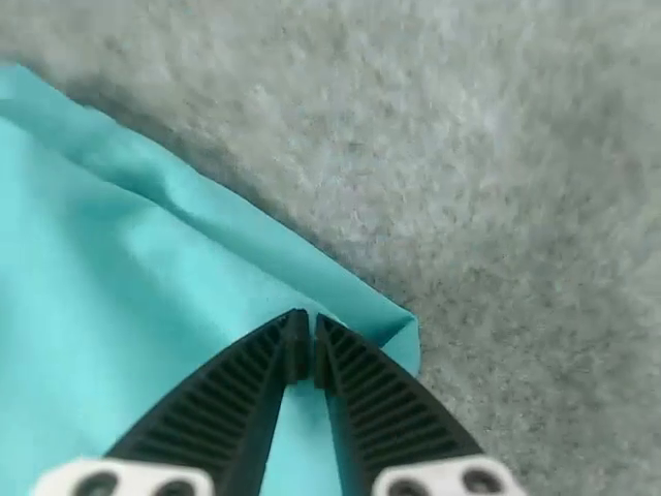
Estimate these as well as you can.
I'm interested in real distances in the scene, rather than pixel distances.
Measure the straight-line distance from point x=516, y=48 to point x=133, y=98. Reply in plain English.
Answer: The 3D distance between point x=516, y=48 and point x=133, y=98 comes to 0.126 meters.
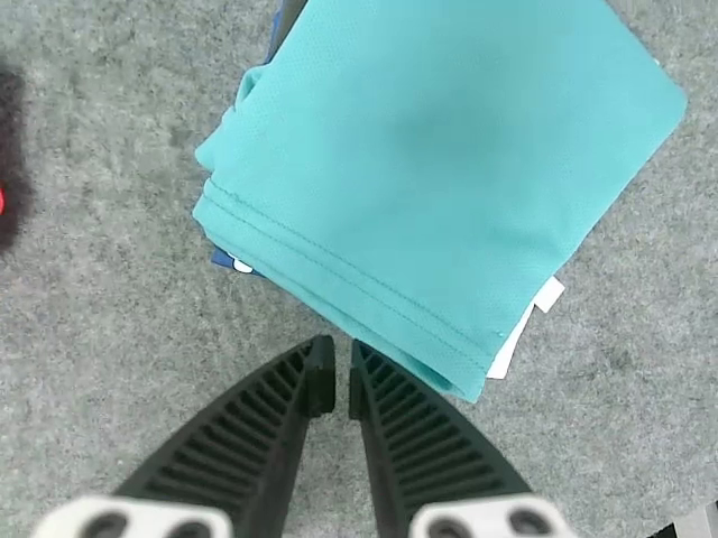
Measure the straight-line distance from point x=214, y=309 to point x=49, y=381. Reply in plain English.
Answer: The 3D distance between point x=214, y=309 and point x=49, y=381 comes to 0.092 meters.
